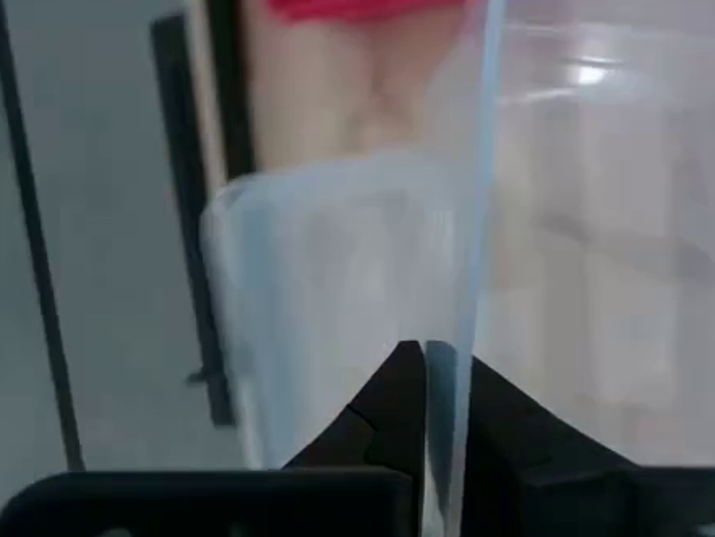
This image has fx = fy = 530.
<question>How much distance separates the camera from the point at (130, 338) in inches? Tell me briefly.</question>
<answer>64.2 inches.</answer>
<question>How much distance separates the camera from the point at (527, 98) in inches? Tell me briefly.</question>
<answer>12.6 inches.</answer>
<question>How much distance separates the camera from the point at (94, 219) in inches? Tell me briefly.</question>
<answer>63.8 inches.</answer>
<question>How much distance separates the camera from the point at (175, 258) in inches? Tell me briefly.</question>
<answer>59.3 inches.</answer>
<question>How much distance separates the camera from the point at (373, 312) in inches? Tell me briefly.</question>
<answer>14.5 inches.</answer>
